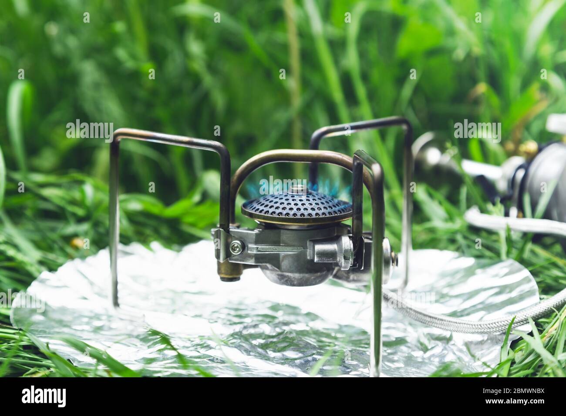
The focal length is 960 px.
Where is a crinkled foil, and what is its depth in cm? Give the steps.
Position in the image: (265, 316)
Endpoints: (11, 312), (531, 304)
Apparent size = √((531 - 11)² + (312 - 304)²) = 520 px
True size ≈ 28.1 cm
Depth = focal length × true size / apparent size = 960 × 28.1 / 520 = 51.9 cm
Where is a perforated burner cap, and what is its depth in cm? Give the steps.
Position in the image: (297, 208)
Endpoints: (241, 208), (351, 209)
Apparent size = √((351 - 241)² + (209 - 208)²) = 110 px
True size ≈ 5.3 cm
Depth = focal length × true size / apparent size = 960 × 5.3 / 110 = 46.3 cm
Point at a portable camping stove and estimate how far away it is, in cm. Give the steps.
Position in the image: (297, 219)
Endpoints: (111, 187), (410, 239)
Apparent size = √((410 - 111)² + (239 - 187)²) = 303 px
True size ≈ 14.7 cm
Depth = focal length × true size / apparent size = 960 × 14.7 / 303 = 46.6 cm
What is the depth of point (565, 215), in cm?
56.1
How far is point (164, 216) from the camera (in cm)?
68.8
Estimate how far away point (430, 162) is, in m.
0.668
